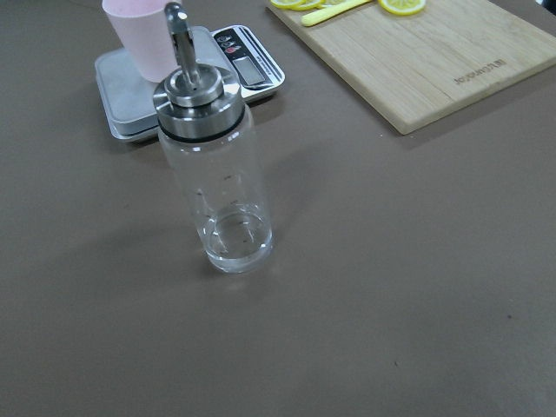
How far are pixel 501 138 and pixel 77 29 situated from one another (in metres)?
0.607

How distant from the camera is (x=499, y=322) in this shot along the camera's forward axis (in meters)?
0.302

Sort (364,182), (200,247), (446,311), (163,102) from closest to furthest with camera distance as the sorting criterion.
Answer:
(163,102) < (446,311) < (200,247) < (364,182)

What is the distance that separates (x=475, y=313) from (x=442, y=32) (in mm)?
357

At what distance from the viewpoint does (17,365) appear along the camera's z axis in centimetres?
31.4

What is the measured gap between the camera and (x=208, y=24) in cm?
58.7

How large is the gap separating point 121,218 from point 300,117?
0.717ft

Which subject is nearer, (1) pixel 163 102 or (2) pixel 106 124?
(1) pixel 163 102

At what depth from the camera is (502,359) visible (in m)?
0.286

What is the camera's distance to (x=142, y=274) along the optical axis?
352mm

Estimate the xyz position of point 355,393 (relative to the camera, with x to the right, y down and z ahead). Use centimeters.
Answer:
(5.4, 13.1, 28.1)

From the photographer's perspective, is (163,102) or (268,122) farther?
(268,122)

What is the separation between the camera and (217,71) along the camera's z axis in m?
0.231

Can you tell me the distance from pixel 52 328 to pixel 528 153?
18.21 inches

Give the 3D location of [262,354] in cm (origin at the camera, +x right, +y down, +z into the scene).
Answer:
(-1.2, 11.1, 30.3)

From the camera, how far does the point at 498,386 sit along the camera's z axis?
0.906 feet

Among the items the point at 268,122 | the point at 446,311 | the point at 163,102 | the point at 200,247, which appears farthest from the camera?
the point at 268,122

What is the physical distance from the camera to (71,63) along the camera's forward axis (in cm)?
55.8

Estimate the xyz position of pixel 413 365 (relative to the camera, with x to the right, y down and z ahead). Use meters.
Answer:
(0.097, 0.114, 0.289)

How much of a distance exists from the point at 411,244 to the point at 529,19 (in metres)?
0.391

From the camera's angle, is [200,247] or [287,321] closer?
[287,321]

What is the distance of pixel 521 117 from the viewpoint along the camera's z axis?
1.388 ft

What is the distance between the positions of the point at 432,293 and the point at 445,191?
10.6cm
